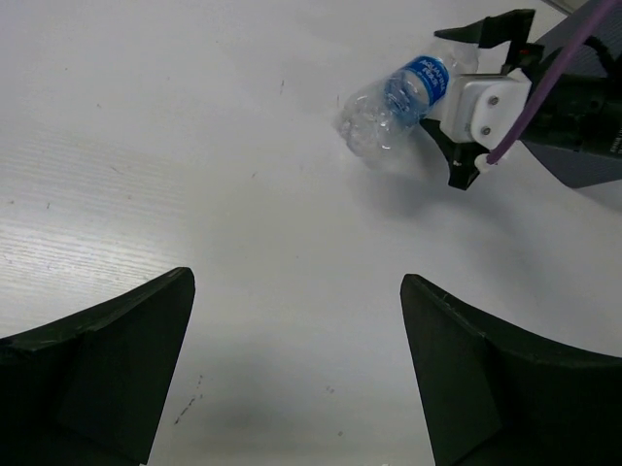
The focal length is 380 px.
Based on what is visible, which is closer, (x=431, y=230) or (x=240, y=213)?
(x=240, y=213)

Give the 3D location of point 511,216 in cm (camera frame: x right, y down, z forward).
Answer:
(25.8, -2.6, 48.7)

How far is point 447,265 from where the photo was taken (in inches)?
16.93

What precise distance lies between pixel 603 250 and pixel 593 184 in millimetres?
102

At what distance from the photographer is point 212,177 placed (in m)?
0.341

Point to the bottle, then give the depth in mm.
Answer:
(400, 98), 412 mm

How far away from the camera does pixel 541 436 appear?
6.2 centimetres

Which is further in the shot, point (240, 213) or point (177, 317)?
point (240, 213)

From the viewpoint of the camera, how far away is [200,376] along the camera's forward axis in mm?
307

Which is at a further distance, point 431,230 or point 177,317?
point 431,230

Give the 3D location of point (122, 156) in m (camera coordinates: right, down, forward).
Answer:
(-0.155, -0.066, 0.314)

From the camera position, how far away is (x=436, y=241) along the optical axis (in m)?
0.430

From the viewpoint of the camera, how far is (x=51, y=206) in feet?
0.941

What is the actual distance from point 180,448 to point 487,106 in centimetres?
33.1

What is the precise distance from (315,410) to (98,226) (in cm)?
23.9

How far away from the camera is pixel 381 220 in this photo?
0.405m

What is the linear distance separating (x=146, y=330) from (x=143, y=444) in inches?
1.28

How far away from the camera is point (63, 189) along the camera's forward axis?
0.292 metres
